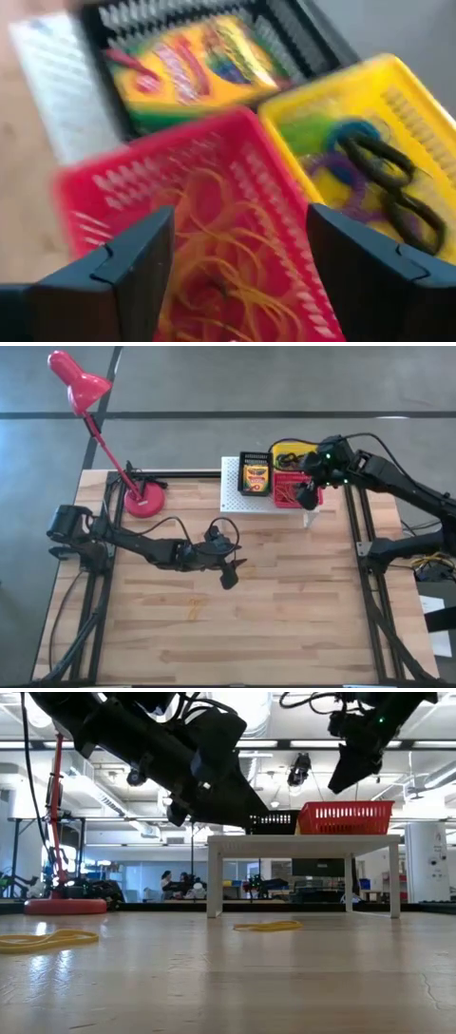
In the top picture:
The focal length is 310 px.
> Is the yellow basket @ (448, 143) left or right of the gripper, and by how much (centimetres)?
14 cm right, roughly.
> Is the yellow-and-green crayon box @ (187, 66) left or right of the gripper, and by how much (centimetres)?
3 cm left, roughly.
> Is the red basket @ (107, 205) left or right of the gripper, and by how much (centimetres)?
8 cm left, roughly.
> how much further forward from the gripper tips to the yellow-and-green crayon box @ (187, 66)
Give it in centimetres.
The yellow-and-green crayon box @ (187, 66): 13 cm.
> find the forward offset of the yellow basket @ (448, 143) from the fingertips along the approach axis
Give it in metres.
0.09 m in the pointing direction.
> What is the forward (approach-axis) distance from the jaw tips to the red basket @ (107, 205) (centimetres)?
Close to 7 cm.
